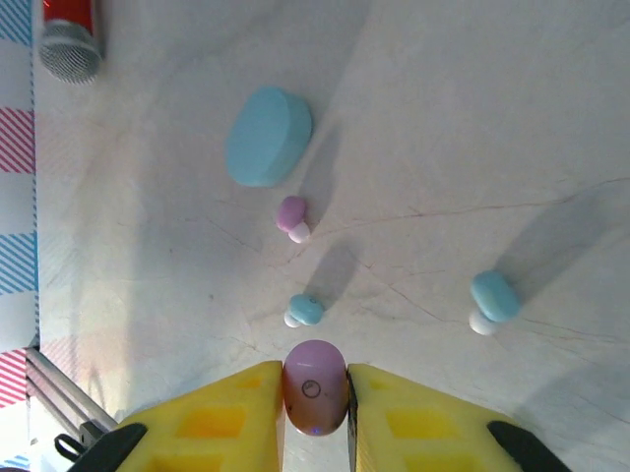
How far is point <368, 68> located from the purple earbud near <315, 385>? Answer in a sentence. distance from point <368, 68> to the purple earbud near <315, 385> is roughly 7 in
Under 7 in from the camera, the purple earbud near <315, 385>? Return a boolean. True
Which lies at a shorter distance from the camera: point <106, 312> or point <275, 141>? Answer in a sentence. Looking at point <106, 312> and point <275, 141>, what sits nearer the lens is point <275, 141>.
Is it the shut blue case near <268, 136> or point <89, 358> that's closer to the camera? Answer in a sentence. In the comparison between the shut blue case near <268, 136> and point <89, 358>, the closer to the camera is the shut blue case near <268, 136>.
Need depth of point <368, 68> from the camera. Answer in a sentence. Point <368, 68> lies at roughly 8 in from the camera.
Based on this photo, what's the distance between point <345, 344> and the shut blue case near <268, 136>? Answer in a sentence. The distance from point <345, 344> to the shut blue case near <268, 136> is 5 in.
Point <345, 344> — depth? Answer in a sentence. Measured from the camera, point <345, 344> is 9 in away.
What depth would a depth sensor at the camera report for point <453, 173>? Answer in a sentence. The distance between the camera and point <453, 173> comes out to 7 in.
